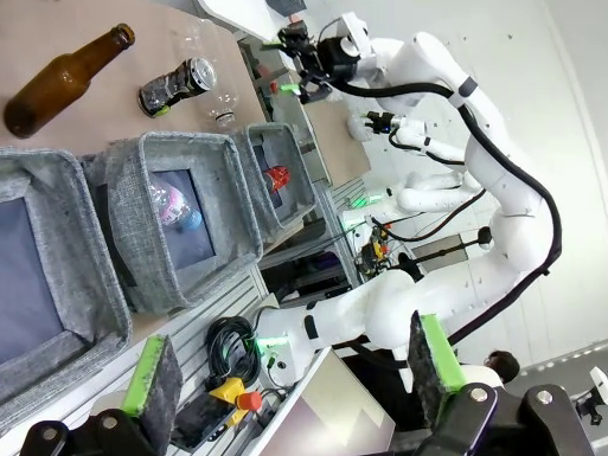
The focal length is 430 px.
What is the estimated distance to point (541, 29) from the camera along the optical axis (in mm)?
2781

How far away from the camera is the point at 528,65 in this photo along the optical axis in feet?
9.58

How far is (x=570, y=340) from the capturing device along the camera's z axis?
339.6 centimetres

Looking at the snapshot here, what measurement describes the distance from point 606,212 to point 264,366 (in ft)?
11.00

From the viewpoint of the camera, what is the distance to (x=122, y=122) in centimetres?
60.9

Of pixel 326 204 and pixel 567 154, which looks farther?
pixel 567 154

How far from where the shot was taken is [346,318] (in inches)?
37.69

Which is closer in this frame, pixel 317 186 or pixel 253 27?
pixel 253 27

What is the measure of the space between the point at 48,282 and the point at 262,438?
631 millimetres

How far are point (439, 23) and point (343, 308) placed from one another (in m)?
2.94

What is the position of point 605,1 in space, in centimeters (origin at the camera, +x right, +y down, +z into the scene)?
(179.3, -130.8, 181.6)

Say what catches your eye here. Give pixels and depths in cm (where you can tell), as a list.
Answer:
- red can (276,177)
- black can (177,85): 62.7 cm

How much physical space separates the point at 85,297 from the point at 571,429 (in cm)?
47.5

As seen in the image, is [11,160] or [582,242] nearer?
[11,160]

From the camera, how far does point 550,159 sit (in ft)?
10.05

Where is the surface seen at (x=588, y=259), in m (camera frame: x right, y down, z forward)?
(2.470, 0.284, 3.149)

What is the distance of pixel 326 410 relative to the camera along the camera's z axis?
1092 millimetres

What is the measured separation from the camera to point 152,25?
0.75 meters
